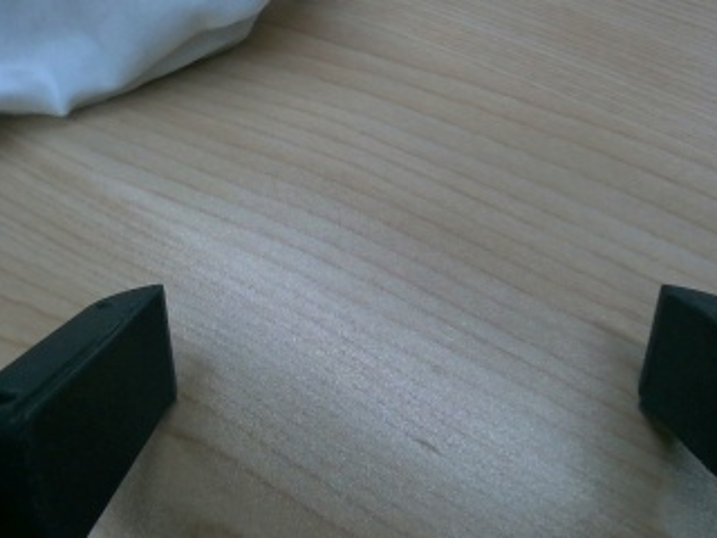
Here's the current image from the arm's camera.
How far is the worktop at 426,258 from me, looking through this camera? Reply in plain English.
Depth: 0.111m.
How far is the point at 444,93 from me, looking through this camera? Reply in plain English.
Depth: 0.134m.
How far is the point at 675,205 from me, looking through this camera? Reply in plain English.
Depth: 0.116m.
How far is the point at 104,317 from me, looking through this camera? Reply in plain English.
Depth: 0.070m.
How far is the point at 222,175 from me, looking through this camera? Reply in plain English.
Depth: 0.122m.
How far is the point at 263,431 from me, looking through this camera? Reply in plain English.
Depth: 0.095m.
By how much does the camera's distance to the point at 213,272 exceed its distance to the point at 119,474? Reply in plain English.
Depth difference is 0.042m.
